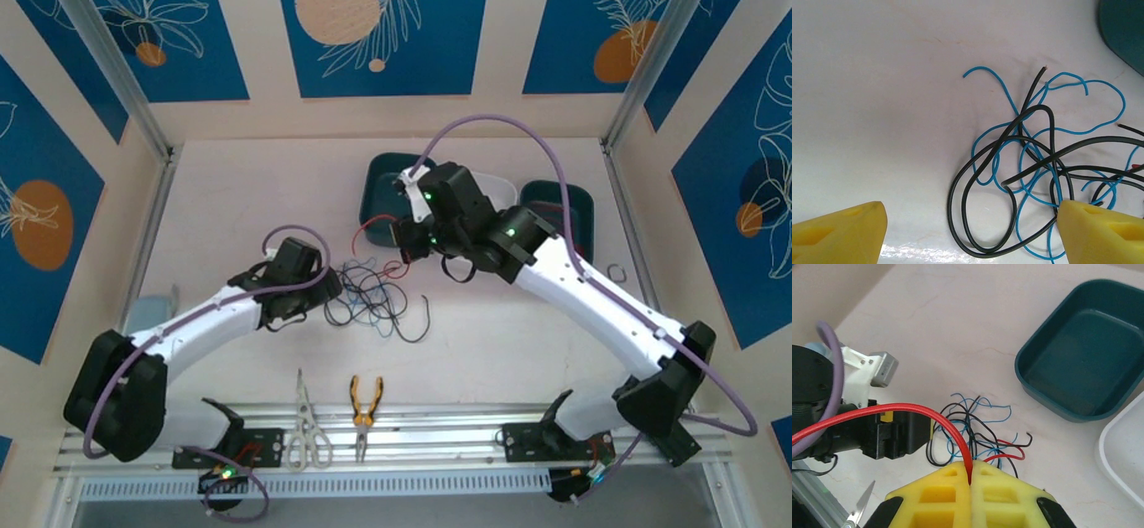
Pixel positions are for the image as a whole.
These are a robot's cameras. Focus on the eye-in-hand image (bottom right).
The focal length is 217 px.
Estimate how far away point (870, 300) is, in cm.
58.6
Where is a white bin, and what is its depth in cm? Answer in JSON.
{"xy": [1125, 451], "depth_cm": 32.2}
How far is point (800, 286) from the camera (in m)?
0.524
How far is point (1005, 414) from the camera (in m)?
0.388
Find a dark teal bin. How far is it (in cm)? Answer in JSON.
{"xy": [1083, 368], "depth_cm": 38.3}
